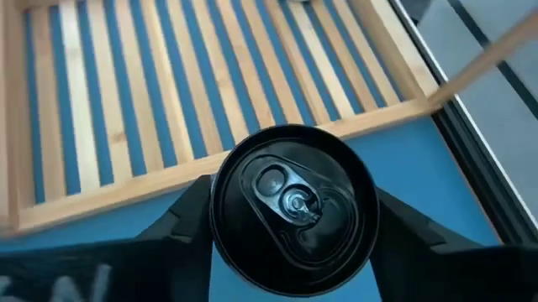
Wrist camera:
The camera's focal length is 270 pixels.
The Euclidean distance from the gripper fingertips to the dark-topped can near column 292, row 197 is 19mm.
